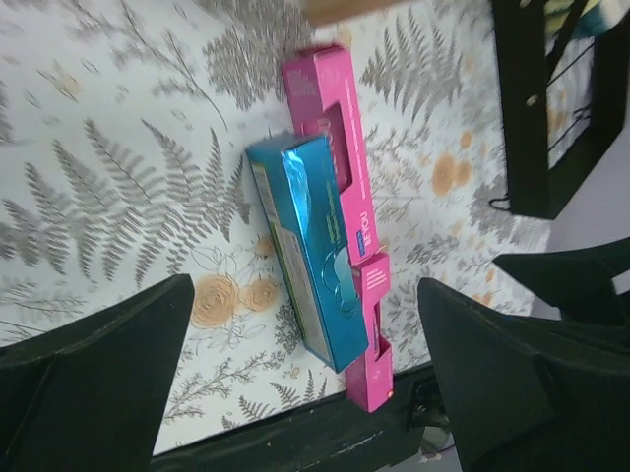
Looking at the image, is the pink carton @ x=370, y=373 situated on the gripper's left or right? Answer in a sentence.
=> To line up with the pink carton @ x=370, y=373, the gripper must shift right.
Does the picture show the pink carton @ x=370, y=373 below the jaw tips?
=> Yes.
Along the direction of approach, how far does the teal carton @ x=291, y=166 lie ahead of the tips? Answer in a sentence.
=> Looking down the gripper's axis, the fingertips are behind the teal carton @ x=291, y=166 by 106 mm.
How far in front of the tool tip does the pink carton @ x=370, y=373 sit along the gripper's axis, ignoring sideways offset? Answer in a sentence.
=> Measured along the approach axis, the fingertips are short of the pink carton @ x=370, y=373 by 55 mm.
